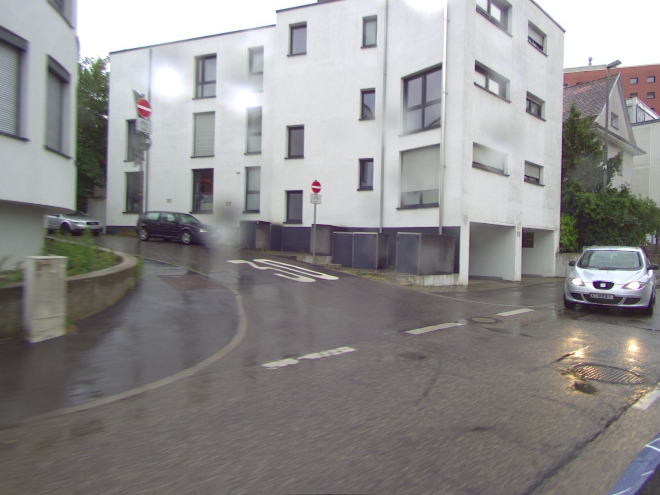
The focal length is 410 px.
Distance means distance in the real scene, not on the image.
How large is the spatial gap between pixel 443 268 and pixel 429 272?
2.45ft

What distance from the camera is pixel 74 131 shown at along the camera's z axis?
9378 mm

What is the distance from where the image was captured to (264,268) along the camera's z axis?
1238 centimetres

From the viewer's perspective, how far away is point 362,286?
10.8 meters

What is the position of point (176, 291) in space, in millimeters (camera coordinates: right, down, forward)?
(-2960, 815, 7904)

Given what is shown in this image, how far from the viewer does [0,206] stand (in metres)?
7.77

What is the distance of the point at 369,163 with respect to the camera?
66.4 feet

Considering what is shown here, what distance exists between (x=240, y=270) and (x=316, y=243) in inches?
164

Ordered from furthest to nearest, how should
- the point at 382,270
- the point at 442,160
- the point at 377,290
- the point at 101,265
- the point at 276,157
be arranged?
the point at 276,157, the point at 442,160, the point at 382,270, the point at 377,290, the point at 101,265

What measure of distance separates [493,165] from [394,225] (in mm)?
4299

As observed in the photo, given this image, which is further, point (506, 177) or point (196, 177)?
point (196, 177)

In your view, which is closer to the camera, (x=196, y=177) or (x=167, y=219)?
(x=167, y=219)

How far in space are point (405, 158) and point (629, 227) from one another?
12.9m

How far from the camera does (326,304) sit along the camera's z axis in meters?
8.55

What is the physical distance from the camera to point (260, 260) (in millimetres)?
13962

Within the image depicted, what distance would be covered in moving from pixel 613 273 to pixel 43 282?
11080mm

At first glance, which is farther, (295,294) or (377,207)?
(377,207)

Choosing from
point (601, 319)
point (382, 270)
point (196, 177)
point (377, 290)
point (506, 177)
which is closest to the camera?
point (601, 319)

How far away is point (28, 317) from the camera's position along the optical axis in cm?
550

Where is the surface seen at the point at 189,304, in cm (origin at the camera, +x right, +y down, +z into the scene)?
(-254, 99, 740)

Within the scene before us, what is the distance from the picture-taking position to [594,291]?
29.9ft

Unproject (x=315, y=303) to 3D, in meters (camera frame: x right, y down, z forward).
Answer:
(-0.29, 1.12, 8.51)

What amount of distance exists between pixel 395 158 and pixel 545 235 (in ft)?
28.9
